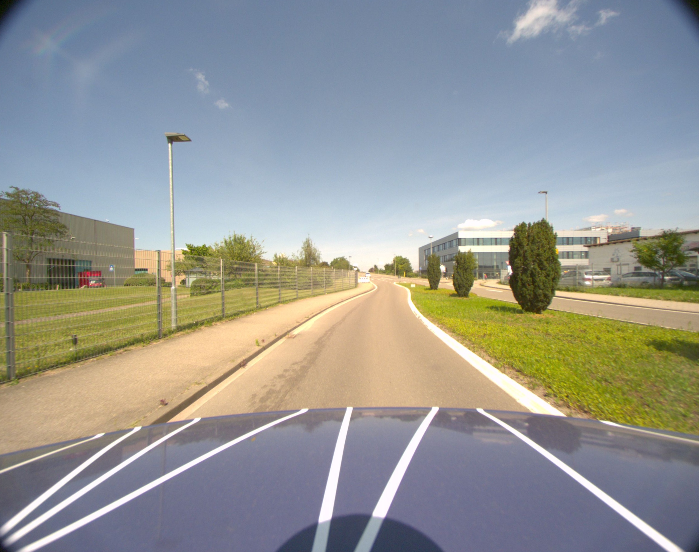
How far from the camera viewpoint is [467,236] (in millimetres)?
76515

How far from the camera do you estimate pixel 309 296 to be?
18025 mm

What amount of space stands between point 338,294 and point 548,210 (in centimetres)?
1892

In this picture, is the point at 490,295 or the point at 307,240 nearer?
the point at 490,295

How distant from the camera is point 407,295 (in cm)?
2114

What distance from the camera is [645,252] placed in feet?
47.3

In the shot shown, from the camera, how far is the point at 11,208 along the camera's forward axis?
29970 millimetres

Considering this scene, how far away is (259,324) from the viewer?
8589mm

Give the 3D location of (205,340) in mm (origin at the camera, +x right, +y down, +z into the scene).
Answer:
(-3725, 1675, 6562)

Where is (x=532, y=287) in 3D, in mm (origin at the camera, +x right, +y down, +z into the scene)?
(5955, 388, 8229)

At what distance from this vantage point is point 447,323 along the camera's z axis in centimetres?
834

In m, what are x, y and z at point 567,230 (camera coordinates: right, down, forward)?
(66.01, -13.62, 76.74)

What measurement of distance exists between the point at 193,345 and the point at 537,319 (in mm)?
10258

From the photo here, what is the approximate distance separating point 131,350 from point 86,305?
535 inches

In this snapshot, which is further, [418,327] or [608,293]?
[608,293]

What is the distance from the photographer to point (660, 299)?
12.0 metres

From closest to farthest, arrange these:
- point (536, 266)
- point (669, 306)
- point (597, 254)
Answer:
point (536, 266), point (669, 306), point (597, 254)

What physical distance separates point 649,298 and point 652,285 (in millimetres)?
3654

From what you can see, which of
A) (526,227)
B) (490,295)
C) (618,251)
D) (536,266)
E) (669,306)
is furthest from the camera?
(618,251)

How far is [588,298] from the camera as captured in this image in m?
14.9

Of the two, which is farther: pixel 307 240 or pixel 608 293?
pixel 307 240

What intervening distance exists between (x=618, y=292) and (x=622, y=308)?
4985 mm

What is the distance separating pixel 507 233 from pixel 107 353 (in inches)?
3544
